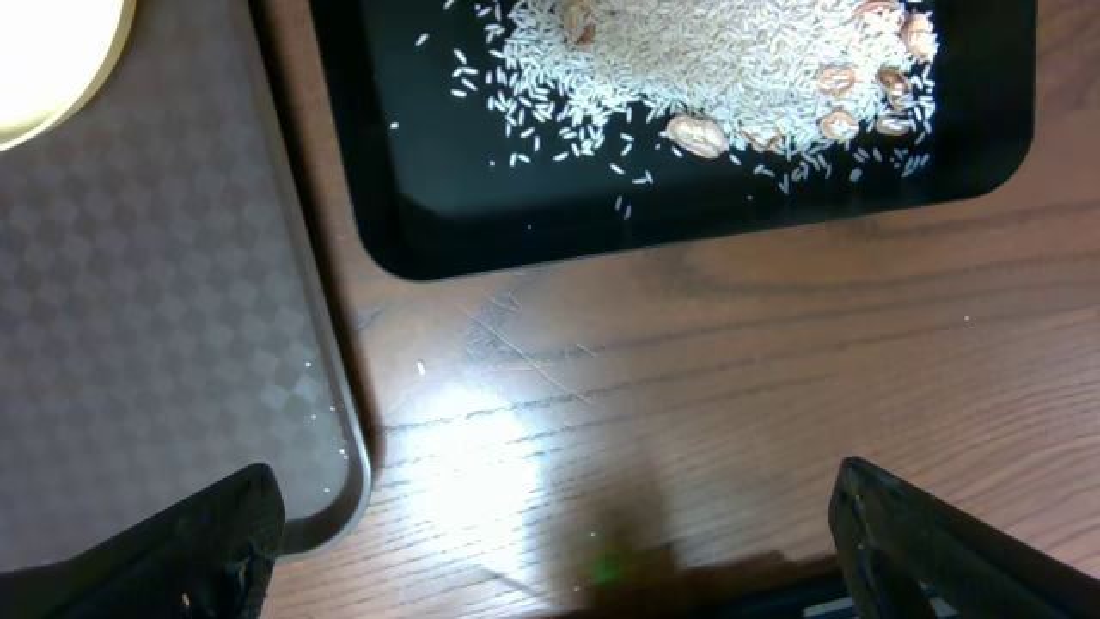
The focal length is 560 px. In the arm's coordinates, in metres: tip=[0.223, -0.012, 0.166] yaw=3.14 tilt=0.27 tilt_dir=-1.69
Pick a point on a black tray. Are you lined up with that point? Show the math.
Black tray: at (456, 217)
Where the gripper would land: (535, 318)
Gap right in the picture ≈ -0.037 m
Gap up in the picture ≈ 0.049 m
Picture right, in the arm's axes = (cos(yaw), sin(yaw)) = (cos(3.14), sin(3.14)) = (-1.000, 0.002)
Picture up, in the arm's axes = (-sin(yaw), cos(yaw)) = (-0.002, -1.000)
Move = gap right · picture right + gap up · picture up = -0.037 · (-1.000, 0.002) + 0.049 · (-0.002, -1.000) = (0.037, -0.049) m
Goal = tip + move = (0.223, -0.012) + (0.037, -0.049) = (0.260, -0.061) m
Length of the move = √(0.037² + (-0.049)²) = 0.061 m
Lined up (within 0.02 m)? 0.061 ≥ 0.02, so no
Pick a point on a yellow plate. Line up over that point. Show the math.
Yellow plate: at (62, 35)
Where the gripper would land: (535, 318)
Gap right in the picture ≈ -0.202 m
Gap up in the picture ≈ 0.125 m
Picture right, in the arm's axes = (cos(yaw), sin(yaw)) = (cos(3.14), sin(3.14)) = (-1.000, 0.002)
Picture up, in the arm's axes = (-sin(yaw), cos(yaw)) = (-0.002, -1.000)
Move = gap right · picture right + gap up · picture up = -0.202 · (-1.000, 0.002) + 0.125 · (-0.002, -1.000) = (0.202, -0.125) m
Goal = tip + move = (0.223, -0.012) + (0.202, -0.125) = (0.425, -0.137) m
Length of the move = √(0.202² + (-0.125)²) = 0.238 m
Already lined up (within 0.02 m)? 0.238 ≥ 0.02, so no
